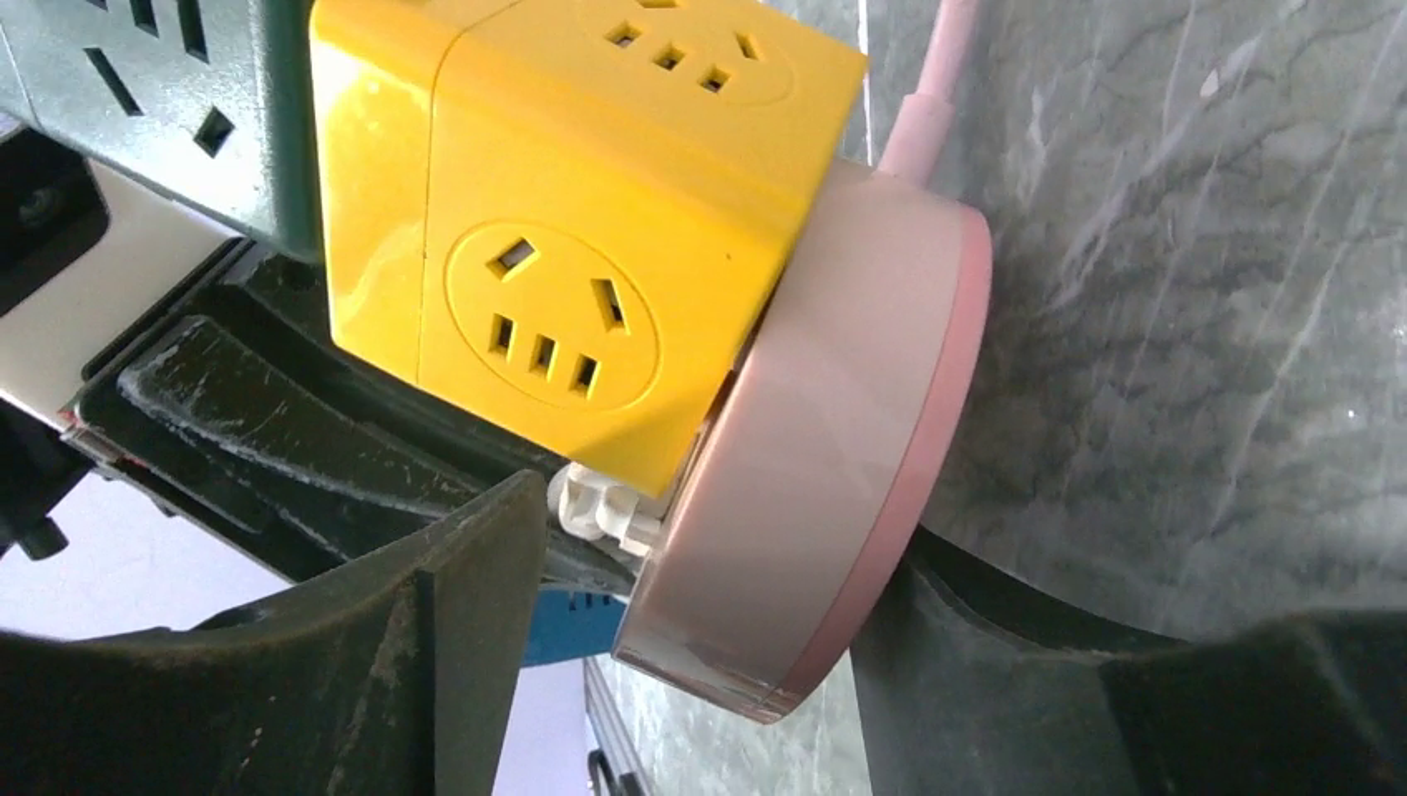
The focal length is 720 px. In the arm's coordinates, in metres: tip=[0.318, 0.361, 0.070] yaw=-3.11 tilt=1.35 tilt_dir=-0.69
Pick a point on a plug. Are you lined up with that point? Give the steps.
Plug: pixel (603, 506)
Spot straight below the gripper: (916, 465)
Offset right in the picture ~ -0.002 m
Offset up in the picture ~ -0.004 m
Picture right, in the arm's axes = (cos(yaw), sin(yaw)) = (cos(-3.11), sin(-3.11)) = (-1.000, -0.032)
Picture up, in the arm's axes = (-sin(yaw), cos(yaw)) = (0.032, -1.000)
Move = offset right * picture right + offset up * picture up = -0.002 * (-1.000, -0.032) + (-0.004) * (0.032, -1.000) = (0.002, 0.004) m
Goal = tip + move = (0.318, 0.361) + (0.002, 0.004) = (0.320, 0.365) m
Distance to move = sqrt(0.002**2 + 0.004**2) = 0.004 m
Lined up (within 0.02 m)? 0.004 < 0.02, so yes
